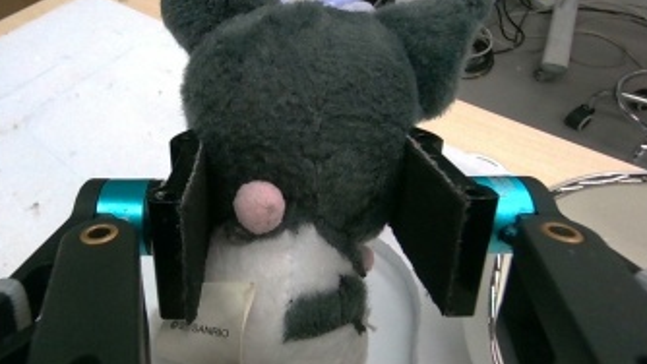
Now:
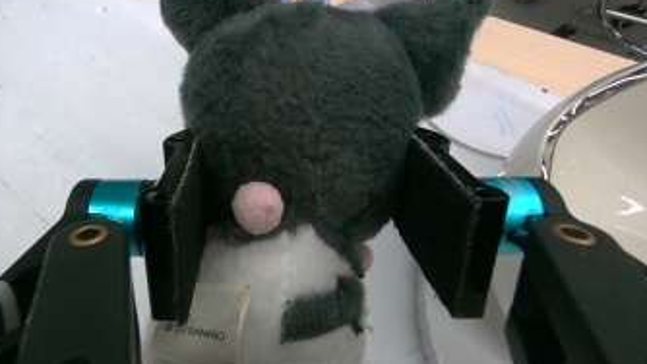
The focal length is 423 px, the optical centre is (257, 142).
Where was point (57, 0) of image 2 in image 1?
[121, 83]
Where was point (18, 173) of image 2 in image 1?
hidden
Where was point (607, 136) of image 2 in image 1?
hidden
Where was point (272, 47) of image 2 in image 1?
moved
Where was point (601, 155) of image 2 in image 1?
hidden
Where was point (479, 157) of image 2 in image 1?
hidden
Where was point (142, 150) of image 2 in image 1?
hidden
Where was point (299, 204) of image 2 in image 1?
moved
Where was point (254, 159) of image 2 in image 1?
moved
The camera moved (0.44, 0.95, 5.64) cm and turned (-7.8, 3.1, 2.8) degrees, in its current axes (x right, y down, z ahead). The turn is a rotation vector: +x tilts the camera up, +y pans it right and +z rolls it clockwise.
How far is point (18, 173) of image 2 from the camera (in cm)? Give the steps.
Match in image 1: hidden, so can't triangulate
Estimated depth ≈ 25.8 cm
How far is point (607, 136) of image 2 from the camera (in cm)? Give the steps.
Match in image 1: hidden, so can't triangulate
Estimated depth ≈ 15.8 cm
